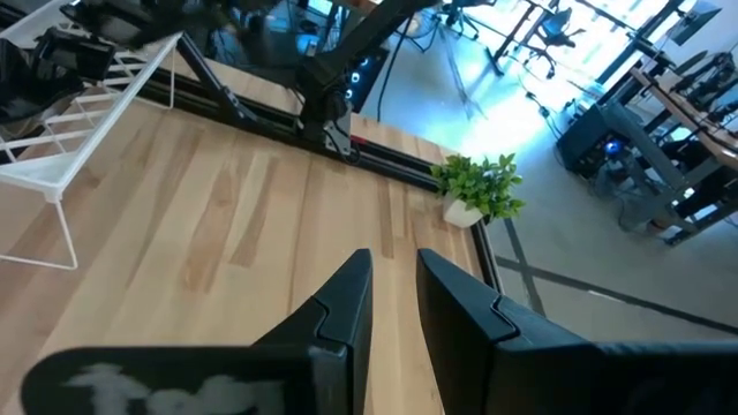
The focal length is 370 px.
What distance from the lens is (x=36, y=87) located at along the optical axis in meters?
0.350

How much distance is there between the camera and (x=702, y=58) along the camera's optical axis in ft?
10.079

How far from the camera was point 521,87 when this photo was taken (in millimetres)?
4382

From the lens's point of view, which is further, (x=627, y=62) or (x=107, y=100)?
(x=627, y=62)

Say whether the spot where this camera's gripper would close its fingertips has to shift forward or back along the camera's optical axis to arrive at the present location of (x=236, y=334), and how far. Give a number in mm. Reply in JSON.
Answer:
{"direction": "forward", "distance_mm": 336}

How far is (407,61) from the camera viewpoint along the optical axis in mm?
3486

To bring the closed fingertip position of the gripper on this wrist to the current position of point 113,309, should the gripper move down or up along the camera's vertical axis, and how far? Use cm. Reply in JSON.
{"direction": "down", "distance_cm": 9.7}

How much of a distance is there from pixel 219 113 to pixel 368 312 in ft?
2.168

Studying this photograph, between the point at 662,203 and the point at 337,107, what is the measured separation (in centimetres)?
334.7

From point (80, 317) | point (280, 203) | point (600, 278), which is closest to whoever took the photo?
point (80, 317)

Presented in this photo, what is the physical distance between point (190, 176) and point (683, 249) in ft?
13.437

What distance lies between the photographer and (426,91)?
3220mm

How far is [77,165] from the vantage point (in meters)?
0.338

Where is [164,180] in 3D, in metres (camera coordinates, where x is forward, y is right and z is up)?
(0.544, -0.295, 0.035)

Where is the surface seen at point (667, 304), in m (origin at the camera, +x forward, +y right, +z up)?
(2.559, 2.070, -0.694)

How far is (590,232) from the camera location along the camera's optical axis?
279.4 cm

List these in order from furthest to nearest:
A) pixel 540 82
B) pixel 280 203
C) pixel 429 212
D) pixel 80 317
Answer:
pixel 540 82 → pixel 429 212 → pixel 280 203 → pixel 80 317

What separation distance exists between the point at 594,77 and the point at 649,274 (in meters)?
2.683

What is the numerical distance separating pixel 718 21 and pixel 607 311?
304.5 cm

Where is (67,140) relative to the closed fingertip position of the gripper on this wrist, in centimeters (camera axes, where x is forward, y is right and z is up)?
(26.0, -30.9, 8.2)

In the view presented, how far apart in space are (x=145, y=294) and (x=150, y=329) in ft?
0.141

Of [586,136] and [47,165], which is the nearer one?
[47,165]

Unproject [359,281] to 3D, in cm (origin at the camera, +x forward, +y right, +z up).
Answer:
(8.3, -0.2, -1.7)

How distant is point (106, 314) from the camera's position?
0.401 m

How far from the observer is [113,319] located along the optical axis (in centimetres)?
40.1

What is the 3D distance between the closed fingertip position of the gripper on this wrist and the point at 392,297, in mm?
484

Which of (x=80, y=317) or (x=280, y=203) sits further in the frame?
(x=280, y=203)
